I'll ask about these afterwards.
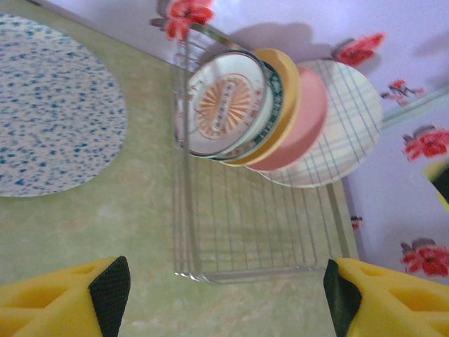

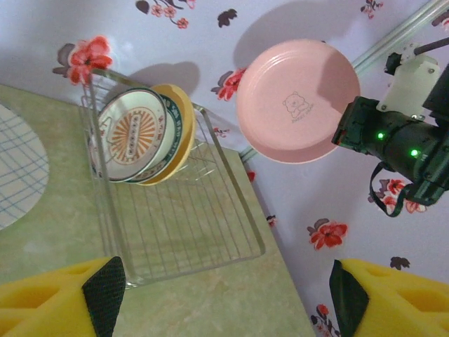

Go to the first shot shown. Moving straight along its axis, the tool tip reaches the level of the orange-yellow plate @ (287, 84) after 34 centimetres.
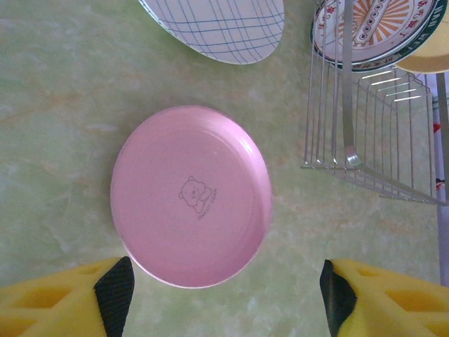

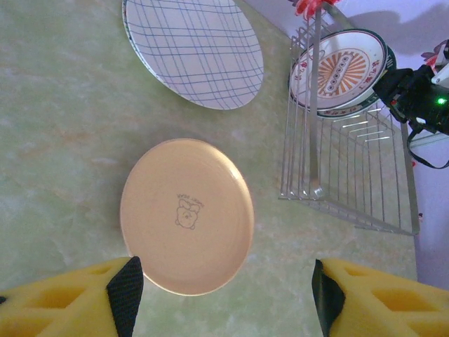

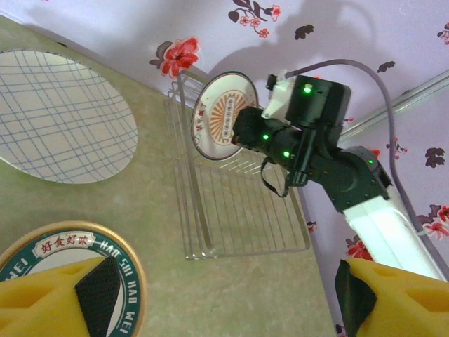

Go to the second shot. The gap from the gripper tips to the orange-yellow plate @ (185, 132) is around 40 centimetres.
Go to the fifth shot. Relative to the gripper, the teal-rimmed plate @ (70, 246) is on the left.
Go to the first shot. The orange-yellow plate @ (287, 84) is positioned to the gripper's right.
